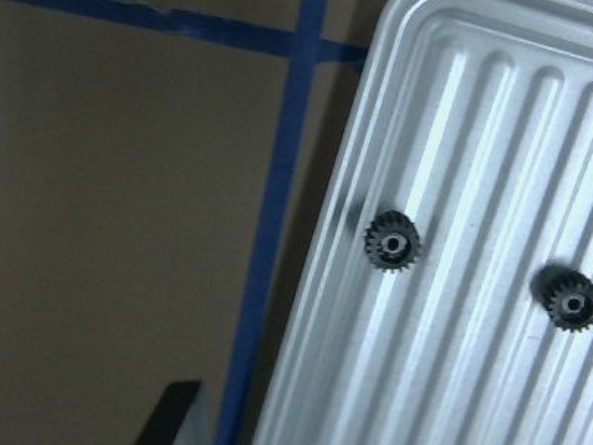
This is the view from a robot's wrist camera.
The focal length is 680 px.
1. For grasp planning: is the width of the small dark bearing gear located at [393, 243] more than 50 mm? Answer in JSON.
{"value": false}
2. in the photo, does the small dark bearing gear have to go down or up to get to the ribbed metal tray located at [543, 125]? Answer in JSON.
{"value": "up"}
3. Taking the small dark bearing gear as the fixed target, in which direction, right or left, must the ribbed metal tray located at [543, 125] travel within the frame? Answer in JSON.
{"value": "left"}
